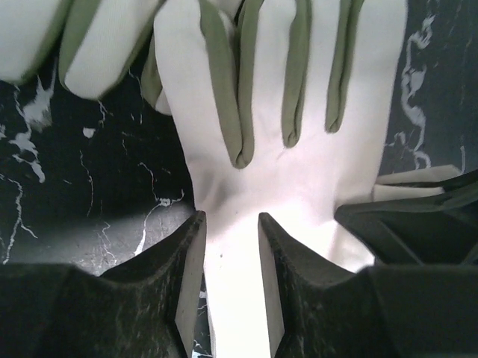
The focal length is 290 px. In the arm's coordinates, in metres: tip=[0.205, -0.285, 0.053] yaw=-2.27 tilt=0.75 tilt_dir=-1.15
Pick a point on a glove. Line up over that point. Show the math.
Glove: pixel (279, 97)
Where the gripper would land: (218, 206)
Offset right in the picture ≈ 0.034 m
Offset up in the picture ≈ 0.062 m
Picture right, in the arm's axes = (cos(yaw), sin(yaw)) = (cos(-2.27), sin(-2.27)) = (-0.644, -0.765)
Picture up, in the arm's axes = (-sin(yaw), cos(yaw)) = (0.765, -0.644)
Move = offset right * picture right + offset up * picture up = 0.034 * (-0.644, -0.765) + 0.062 * (0.765, -0.644) = (0.026, -0.066) m
New position = tip + move = (0.205, -0.285) + (0.026, -0.066) = (0.231, -0.351) m
Length of the move = sqrt(0.026^2 + (-0.066)^2) = 0.071 m
Lined up already (within 0.02 m)? 0.071 >= 0.02, so no
